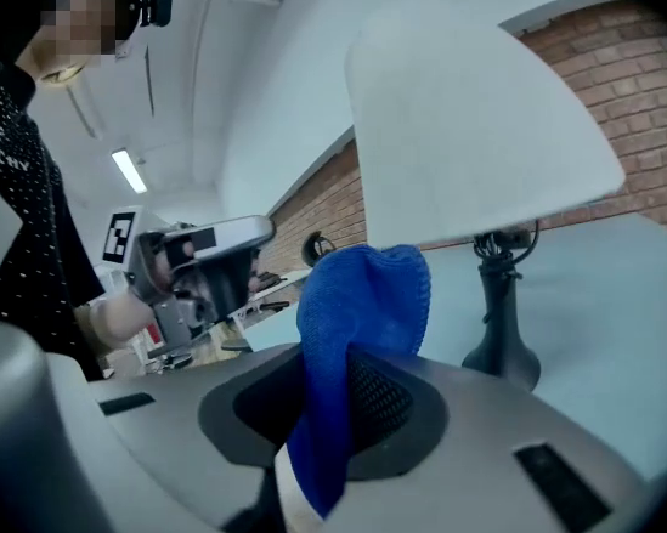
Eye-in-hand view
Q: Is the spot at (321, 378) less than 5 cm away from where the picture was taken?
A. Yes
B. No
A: B
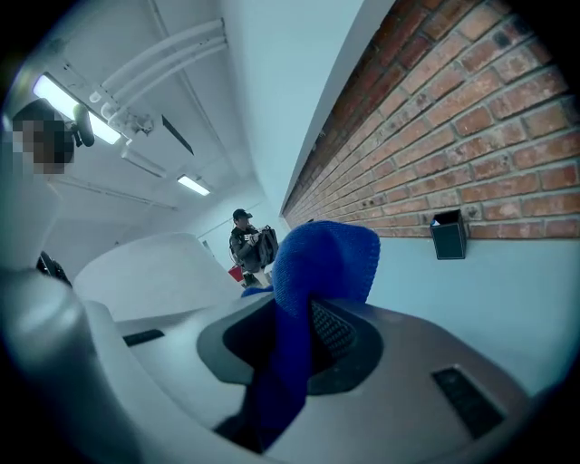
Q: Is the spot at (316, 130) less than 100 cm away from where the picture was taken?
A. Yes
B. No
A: A
